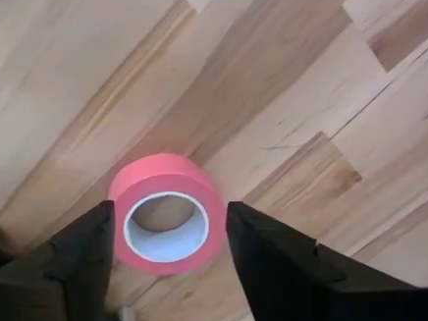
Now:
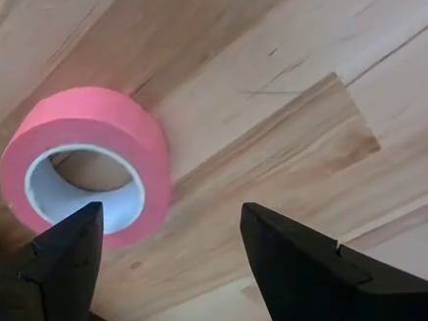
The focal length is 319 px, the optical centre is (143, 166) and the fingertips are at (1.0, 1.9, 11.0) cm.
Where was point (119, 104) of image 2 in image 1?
[182, 163]
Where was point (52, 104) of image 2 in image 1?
[136, 167]
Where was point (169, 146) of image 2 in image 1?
[219, 189]
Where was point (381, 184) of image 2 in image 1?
[368, 205]
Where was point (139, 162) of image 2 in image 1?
[206, 200]
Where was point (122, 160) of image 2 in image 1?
[195, 200]
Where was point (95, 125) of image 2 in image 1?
[169, 177]
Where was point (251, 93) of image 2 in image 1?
[269, 149]
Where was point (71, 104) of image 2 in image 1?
[150, 166]
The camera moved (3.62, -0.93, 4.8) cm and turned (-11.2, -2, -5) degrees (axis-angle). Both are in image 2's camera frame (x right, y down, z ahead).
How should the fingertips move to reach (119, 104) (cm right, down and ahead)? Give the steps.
In image 1: (182, 163)
Lens distortion: small
With the camera's turn undone = (182, 163) rotated by (11.2, 2, 5) degrees = (197, 104)
Disparity in x = 197 - 119 = 78 px
Pixels from centre = 197 - 143 = 54 px
Depth = (focal length * move right - pixels from centre * move ahead) / disparity = (319 * 3.62 - 54 * 4.8) / 78 = (1154.78 - 259.2) / 78 = 895.58 / 78 = 11.5 cm
Right of the camera = (x - centre x) * depth / focal length = (119 - 143) * 11.5 / 319 = -0.9 cm
Down from the camera = (y - centre y) * depth / focal length = (104 - 166) * 11.5 / 319 = -2.2 cm
From the fingertips = (right, down, depth) - fingertips = (-0.9, -2.2, 11.5) - (1.0, 1.9, 11.0) = (-1.9, -4.1, 0.5) cm
Between the fingers? no
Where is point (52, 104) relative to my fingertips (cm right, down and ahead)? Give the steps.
In image 1: (136, 167)
Lens distortion: small
With the camera's turn undone = (136, 167) rotated by (11.2, 2, 5) degrees = (150, 104)
Disparity in x = 150 - 52 = 98 px
Pixels from centre = 150 - 143 = 7 px
Depth = (focal length * move right - pixels from centre * move ahead) / disparity = (319 * 3.62 - 7 * 4.8) / 98 = (1154.78 - 33.6) / 98 = 1121.18 / 98 = 11.4 cm
Right of the camera = (x - centre x) * depth / focal length = (52 - 143) * 11.4 / 319 = -3.3 cm
Down from the camera = (y - centre y) * depth / focal length = (104 - 166) * 11.4 / 319 = -2.2 cm
From the fingertips = (right, down, depth) - fingertips = (-3.3, -2.2, 11.4) - (1.0, 1.9, 11.0) = (-4.3, -4.1, 0.4) cm
Between the fingers? no
